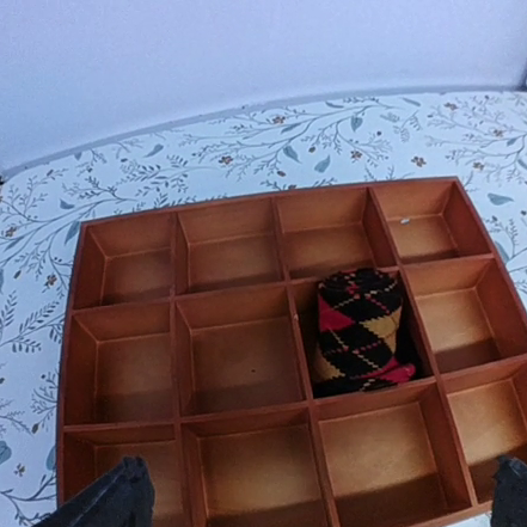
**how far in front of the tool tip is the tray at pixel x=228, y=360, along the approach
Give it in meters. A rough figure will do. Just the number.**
0.18

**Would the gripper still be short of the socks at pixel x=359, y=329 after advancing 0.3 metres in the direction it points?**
No

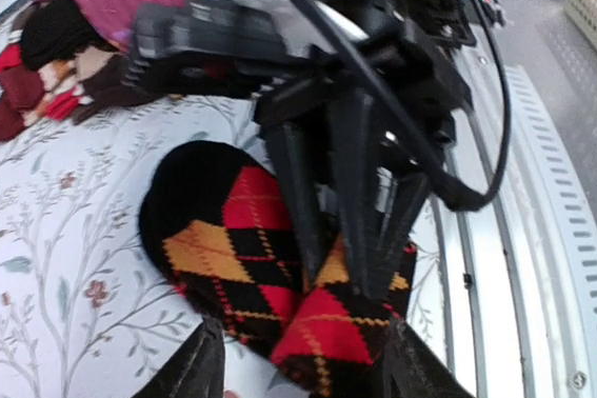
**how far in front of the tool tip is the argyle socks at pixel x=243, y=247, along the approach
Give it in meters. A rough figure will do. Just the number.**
0.08

